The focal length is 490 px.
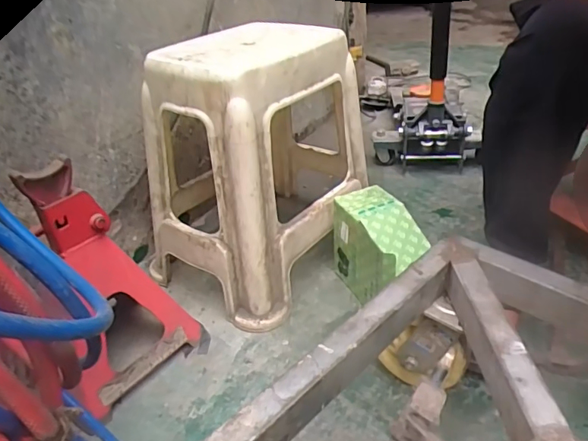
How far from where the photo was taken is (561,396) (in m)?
0.728

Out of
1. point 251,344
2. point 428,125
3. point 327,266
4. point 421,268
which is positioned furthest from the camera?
point 428,125

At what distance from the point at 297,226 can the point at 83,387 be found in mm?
430

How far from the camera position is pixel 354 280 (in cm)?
95.1

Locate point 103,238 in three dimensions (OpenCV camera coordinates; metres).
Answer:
(-0.292, 0.027, 0.756)

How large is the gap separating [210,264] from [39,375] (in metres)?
0.513

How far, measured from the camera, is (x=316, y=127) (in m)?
1.681

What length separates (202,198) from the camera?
1.109 m

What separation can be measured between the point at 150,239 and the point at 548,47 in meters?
0.833

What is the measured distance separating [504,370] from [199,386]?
0.498m

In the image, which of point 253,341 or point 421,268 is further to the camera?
point 253,341

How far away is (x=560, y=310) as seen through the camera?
23.57 inches

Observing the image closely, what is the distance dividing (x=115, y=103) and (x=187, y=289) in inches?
15.62

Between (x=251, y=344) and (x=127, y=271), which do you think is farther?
(x=251, y=344)

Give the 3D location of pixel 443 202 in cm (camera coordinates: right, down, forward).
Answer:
(36.8, -4.4, 121.7)

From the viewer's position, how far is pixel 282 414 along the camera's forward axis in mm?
472

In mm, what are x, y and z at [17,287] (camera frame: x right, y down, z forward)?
(-187, 45, 334)

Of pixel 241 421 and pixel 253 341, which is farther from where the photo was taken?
pixel 253 341

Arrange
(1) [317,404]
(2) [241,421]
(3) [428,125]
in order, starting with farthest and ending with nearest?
(3) [428,125], (1) [317,404], (2) [241,421]

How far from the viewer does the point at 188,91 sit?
793 millimetres

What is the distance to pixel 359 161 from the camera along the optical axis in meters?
1.042

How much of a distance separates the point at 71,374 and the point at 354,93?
2.340 ft

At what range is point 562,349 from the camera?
2.617 feet
